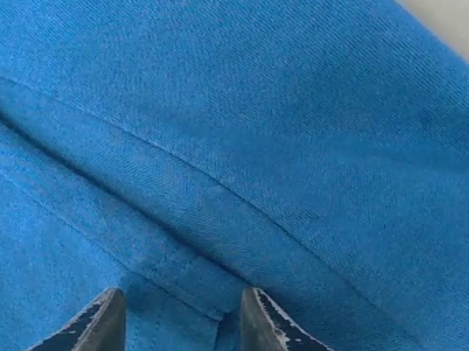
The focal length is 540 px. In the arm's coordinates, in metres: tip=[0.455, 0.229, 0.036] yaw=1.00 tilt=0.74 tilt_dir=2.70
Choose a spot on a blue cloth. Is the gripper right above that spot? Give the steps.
Blue cloth: at (148, 94)
Where the gripper would land: (182, 293)
Offset right in the picture ≈ -0.010 m
Offset up in the picture ≈ 0.056 m
Picture right, in the arm's axes = (cos(yaw), sin(yaw)) = (cos(1.00), sin(1.00)) = (0.540, 0.841)
Picture up, in the arm's axes = (-sin(yaw), cos(yaw)) = (-0.841, 0.540)
Move = offset right · picture right + offset up · picture up = -0.010 · (0.540, 0.841) + 0.056 · (-0.841, 0.540) = (-0.052, 0.022) m
Goal = tip + move = (0.455, 0.229) + (-0.052, 0.022) = (0.403, 0.251) m
Distance to move = √((-0.052)² + 0.022²) = 0.056 m
Lined up (within 0.02 m)? 0.056 ≥ 0.02, so no
